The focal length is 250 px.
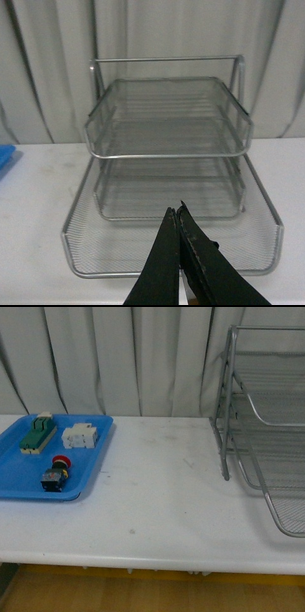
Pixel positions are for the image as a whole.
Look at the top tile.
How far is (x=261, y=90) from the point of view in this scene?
0.656 metres

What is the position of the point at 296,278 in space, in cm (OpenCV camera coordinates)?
(21.5, 18.8, 37.8)

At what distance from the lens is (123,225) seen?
47.3 cm

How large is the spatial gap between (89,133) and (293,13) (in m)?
0.512

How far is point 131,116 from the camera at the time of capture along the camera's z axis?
2.307 ft

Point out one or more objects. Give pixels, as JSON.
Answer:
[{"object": "rack", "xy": [169, 159]}]

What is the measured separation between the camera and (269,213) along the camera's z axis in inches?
12.42

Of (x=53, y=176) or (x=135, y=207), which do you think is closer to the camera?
(x=135, y=207)

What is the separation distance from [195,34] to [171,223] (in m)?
0.594

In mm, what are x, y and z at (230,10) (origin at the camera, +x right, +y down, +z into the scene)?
(173, -314, 564)

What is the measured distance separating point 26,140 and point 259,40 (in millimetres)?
681

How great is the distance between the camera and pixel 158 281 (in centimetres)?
6.3

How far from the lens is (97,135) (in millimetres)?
434

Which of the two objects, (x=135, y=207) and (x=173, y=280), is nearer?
(x=173, y=280)

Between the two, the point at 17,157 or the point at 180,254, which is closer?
the point at 180,254

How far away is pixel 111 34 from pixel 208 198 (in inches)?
16.84

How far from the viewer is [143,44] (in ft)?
1.973

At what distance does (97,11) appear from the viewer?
55.8 cm
